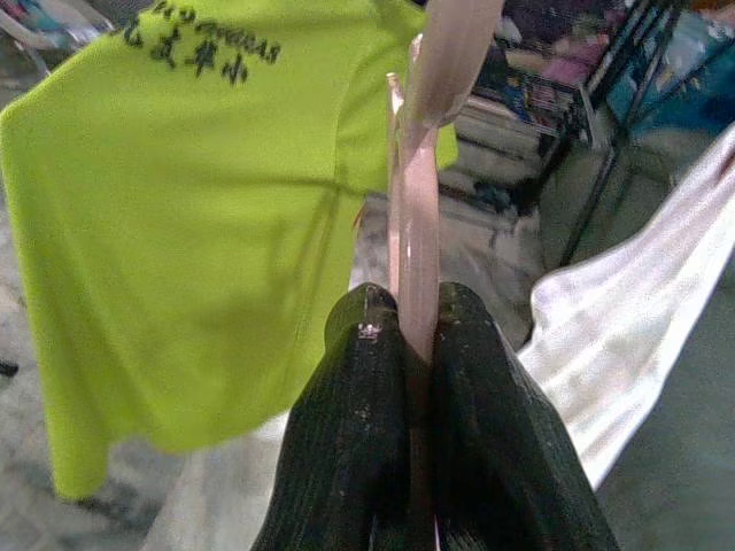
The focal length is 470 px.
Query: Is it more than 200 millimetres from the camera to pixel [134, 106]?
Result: Yes
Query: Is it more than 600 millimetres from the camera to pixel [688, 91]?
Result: Yes
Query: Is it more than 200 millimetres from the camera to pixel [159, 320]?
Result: Yes
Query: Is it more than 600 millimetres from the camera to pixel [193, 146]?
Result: No
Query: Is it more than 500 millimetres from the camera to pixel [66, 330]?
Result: No
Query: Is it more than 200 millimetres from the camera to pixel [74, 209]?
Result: Yes
